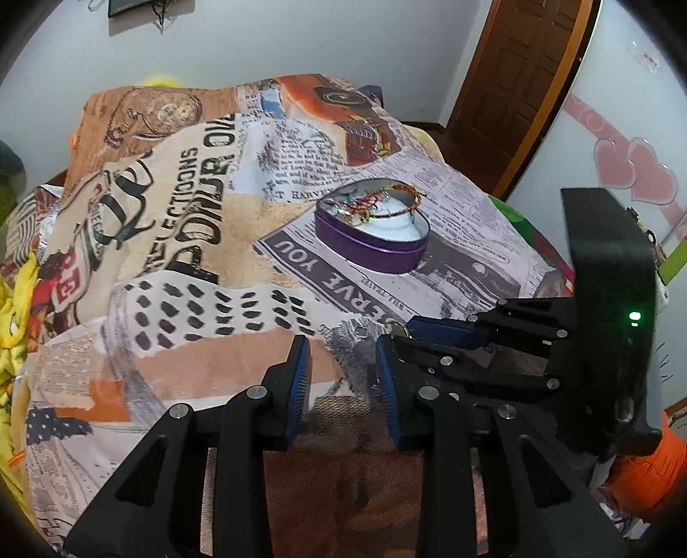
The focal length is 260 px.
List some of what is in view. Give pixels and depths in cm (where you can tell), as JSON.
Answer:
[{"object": "bedspread", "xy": [180, 241], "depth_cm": 16.5}, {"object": "wooden door", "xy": [528, 77]}]

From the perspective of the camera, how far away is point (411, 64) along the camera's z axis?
1.31 meters

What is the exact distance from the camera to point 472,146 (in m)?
1.72

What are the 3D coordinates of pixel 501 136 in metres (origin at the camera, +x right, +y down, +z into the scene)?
(1.124, -1.003, 1.449)

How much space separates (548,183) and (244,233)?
125.7 cm

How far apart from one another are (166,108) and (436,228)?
0.54 metres

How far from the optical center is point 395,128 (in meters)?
0.45

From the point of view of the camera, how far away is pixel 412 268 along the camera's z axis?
0.22m

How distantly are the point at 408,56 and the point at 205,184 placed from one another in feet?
5.88

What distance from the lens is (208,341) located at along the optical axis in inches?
5.20

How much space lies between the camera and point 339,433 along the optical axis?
11.2 cm

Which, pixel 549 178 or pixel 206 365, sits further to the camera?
pixel 549 178

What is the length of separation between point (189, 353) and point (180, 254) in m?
0.07

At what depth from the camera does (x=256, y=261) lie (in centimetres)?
20.4

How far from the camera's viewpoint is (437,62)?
1.36 m

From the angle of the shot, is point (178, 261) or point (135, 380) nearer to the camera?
point (135, 380)

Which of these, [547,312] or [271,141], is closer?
[547,312]

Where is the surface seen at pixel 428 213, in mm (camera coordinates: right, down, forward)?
(93, -71, 279)
